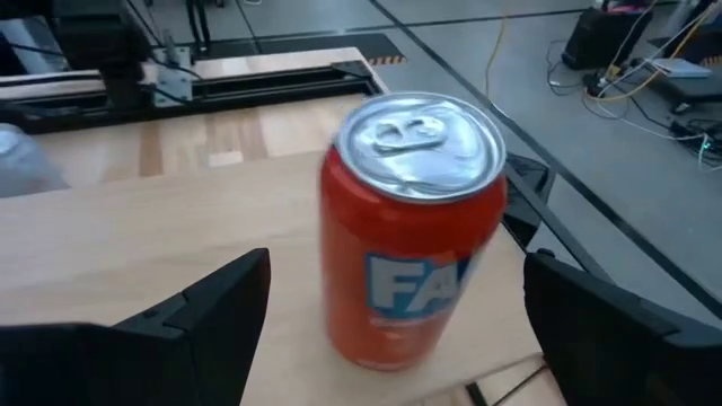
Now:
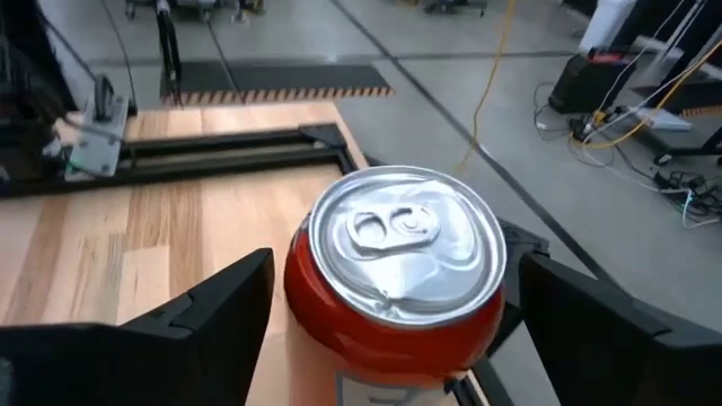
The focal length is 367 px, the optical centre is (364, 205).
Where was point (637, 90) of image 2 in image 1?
[654, 42]
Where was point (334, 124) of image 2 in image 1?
[359, 61]
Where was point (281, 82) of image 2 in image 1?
hidden
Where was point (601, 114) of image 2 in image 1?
[616, 68]
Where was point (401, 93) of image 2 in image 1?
[412, 59]
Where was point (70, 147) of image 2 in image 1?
[154, 84]
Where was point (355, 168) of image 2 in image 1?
[380, 93]
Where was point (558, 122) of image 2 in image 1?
[572, 79]
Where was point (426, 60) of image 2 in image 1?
[436, 25]
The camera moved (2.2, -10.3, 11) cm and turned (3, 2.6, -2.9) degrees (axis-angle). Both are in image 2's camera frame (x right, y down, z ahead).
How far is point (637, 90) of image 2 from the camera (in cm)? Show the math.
Same point in image 1: (654, 42)
Lens distortion: small
Without the rotation = (654, 42) rotated by (-3, -2.6, 2.9) degrees = (629, 83)
Disparity in x = 629 - 637 = -8 px, too small to triangulate
Depth by eye ≈ 291.3 cm
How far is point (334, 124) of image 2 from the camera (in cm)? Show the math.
Same point in image 1: (359, 61)
Lens distortion: small
Without the rotation = (359, 61) rotated by (-3, -2.6, 2.9) degrees = (349, 82)
Disparity in y = 82 - 124 = -42 px
Pixels from centre = 82 - 205 = -123 px
Depth = (focal length × move down - pixels from centre × move ahead) / disparity = (367 × (-10.3) - (-123) × 11) / (-42) = (-3780.1 - (-1353)) / (-42) = -2427.1 / (-42) = 57.8 cm
